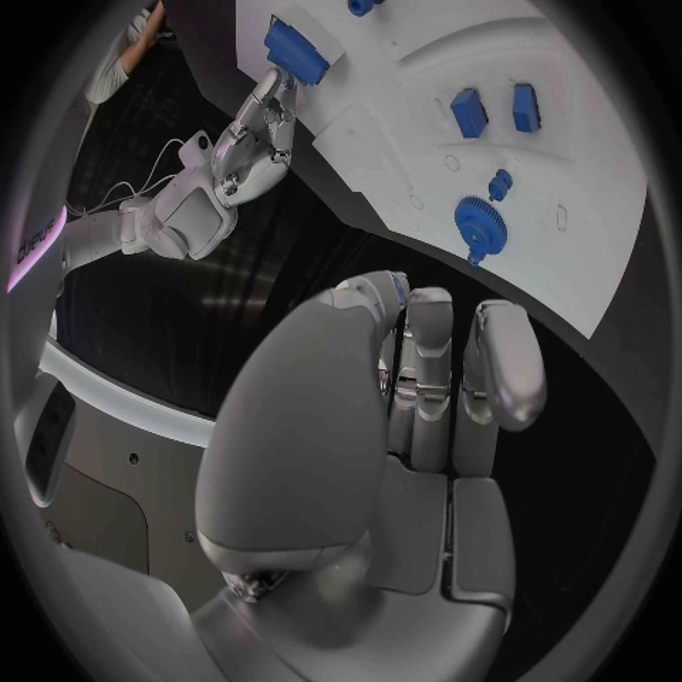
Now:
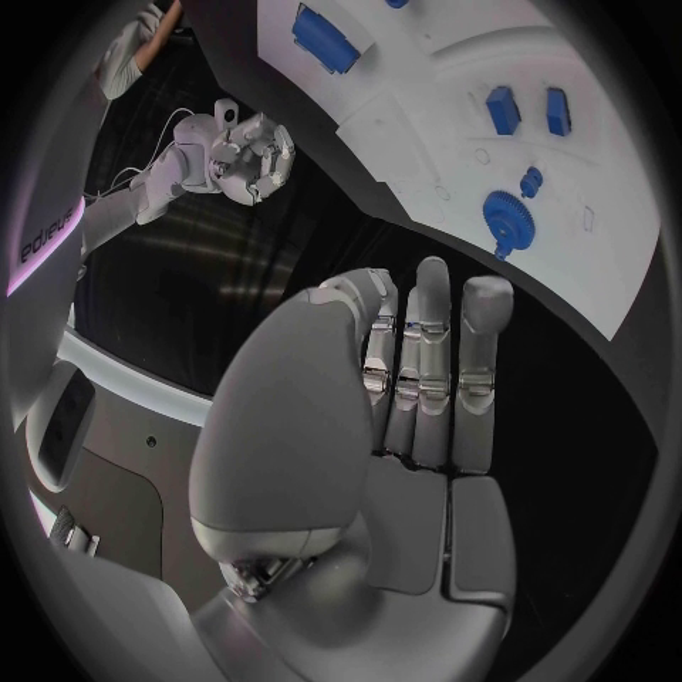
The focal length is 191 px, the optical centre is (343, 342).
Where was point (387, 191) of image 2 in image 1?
[363, 201]
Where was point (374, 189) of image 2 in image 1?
[351, 200]
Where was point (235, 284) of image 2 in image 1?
[216, 295]
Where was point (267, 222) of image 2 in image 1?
[249, 233]
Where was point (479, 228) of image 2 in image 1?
[452, 234]
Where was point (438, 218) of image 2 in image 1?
[413, 226]
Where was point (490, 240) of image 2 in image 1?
[463, 246]
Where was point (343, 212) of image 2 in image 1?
[324, 222]
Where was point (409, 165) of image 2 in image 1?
[382, 175]
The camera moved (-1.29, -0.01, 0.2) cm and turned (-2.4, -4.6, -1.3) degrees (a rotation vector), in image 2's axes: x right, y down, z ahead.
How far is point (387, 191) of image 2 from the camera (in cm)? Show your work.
In image 1: (363, 201)
Lens distortion: too large to triangulate
Depth ≈ 33.2 cm
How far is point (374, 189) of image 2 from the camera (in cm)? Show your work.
In image 1: (351, 200)
Lens distortion: too large to triangulate
Depth ≈ 36.6 cm
